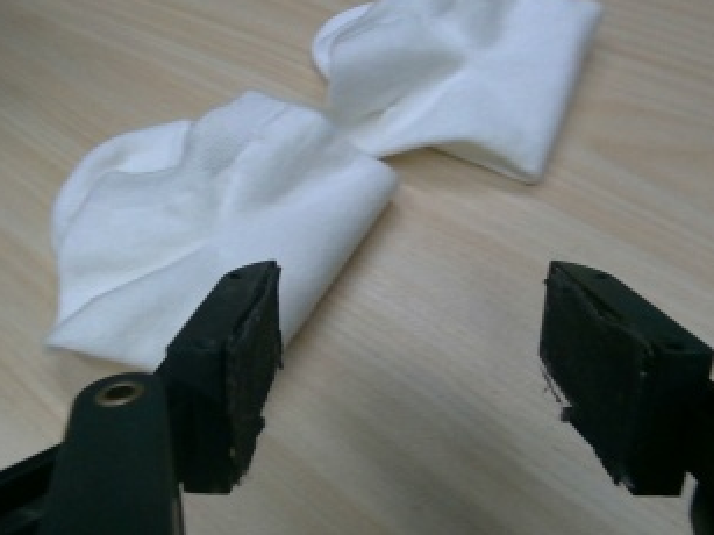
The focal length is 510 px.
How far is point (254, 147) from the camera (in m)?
0.14
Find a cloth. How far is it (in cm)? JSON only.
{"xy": [447, 61], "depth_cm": 16.7}
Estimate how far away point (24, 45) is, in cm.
21.6
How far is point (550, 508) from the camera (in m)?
0.11
